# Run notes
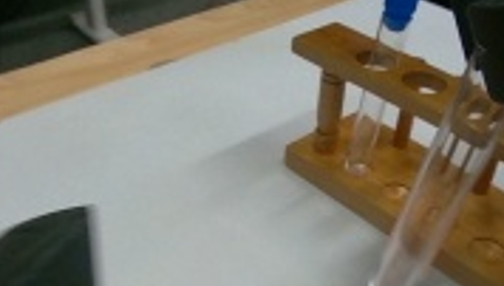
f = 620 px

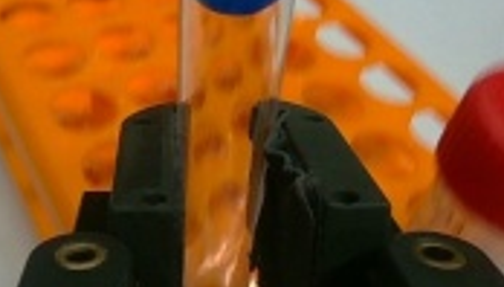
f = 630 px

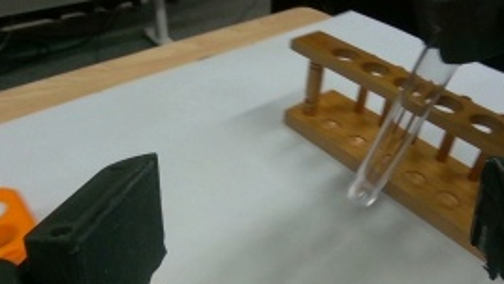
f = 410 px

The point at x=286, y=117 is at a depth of 15.2 inches.
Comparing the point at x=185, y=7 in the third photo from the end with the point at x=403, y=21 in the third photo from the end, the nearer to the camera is the point at x=403, y=21 in the third photo from the end.
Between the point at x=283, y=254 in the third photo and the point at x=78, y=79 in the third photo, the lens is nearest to the point at x=283, y=254 in the third photo.
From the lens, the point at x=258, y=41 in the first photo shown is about 20.9 inches away.
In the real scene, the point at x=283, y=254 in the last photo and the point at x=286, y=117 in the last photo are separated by 6.0 inches, point to point.
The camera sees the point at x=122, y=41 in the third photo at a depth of 76.8 inches.
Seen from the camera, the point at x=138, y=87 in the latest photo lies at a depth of 17.3 inches.
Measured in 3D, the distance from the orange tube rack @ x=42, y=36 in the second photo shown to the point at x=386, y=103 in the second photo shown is 4.1 inches.
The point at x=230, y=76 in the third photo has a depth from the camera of 18.3 inches.
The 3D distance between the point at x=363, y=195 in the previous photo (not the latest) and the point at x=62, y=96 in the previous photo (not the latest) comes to 4.4 inches.
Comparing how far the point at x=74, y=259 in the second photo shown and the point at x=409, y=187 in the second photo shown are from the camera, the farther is the point at x=409, y=187 in the second photo shown.
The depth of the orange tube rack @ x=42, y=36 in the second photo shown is 7.1 inches.
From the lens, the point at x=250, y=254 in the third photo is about 10.7 inches away.
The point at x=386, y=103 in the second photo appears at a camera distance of 7.5 inches.
